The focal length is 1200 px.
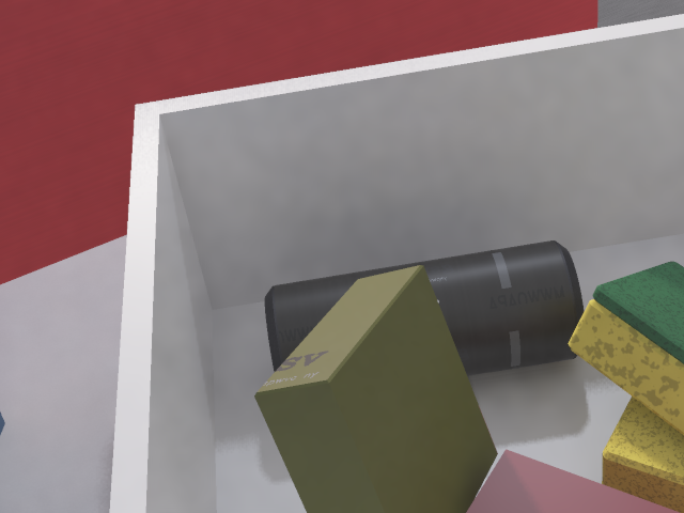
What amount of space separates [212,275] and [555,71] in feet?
0.619

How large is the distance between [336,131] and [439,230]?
3.07 inches

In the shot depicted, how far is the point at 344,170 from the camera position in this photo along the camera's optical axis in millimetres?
549

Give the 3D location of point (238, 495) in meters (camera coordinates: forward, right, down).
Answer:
(0.504, -0.043, 0.101)

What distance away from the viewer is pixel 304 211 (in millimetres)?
562

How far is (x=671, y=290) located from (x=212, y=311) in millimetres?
230

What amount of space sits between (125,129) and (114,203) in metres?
0.063

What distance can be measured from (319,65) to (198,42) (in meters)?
0.106

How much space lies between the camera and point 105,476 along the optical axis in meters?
0.526

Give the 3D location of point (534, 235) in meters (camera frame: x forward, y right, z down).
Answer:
(0.586, 0.094, -0.010)

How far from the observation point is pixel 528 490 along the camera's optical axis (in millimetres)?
417

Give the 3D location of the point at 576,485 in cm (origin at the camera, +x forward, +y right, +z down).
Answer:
(41.6, 8.1, 7.9)

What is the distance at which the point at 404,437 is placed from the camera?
39.3cm

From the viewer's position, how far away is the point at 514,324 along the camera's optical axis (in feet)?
1.658

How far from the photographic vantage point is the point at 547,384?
53.0 cm

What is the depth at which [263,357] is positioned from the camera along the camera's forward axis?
0.565 metres

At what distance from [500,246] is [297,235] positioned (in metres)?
0.100

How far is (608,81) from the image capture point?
53.3 centimetres
